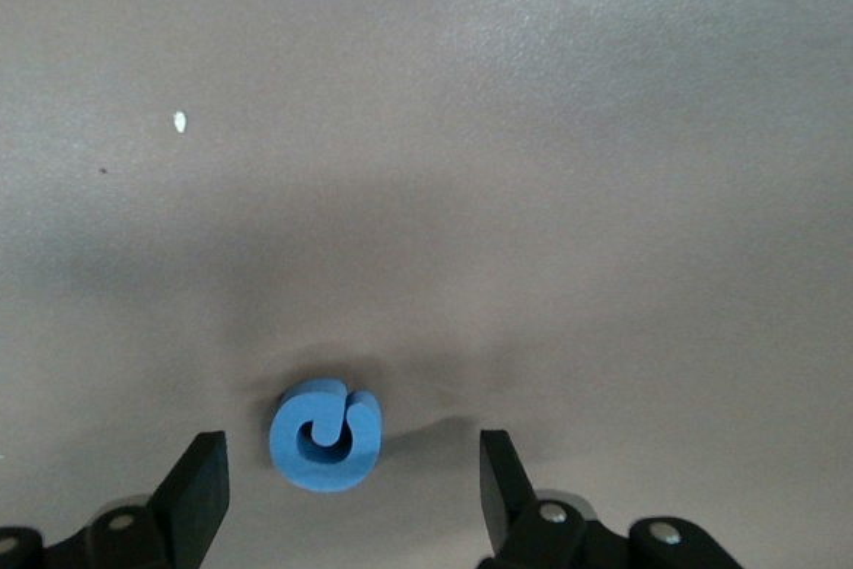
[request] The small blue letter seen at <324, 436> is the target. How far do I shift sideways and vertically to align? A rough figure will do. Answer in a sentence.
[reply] Slide 8 mm to the left and 6 mm up.
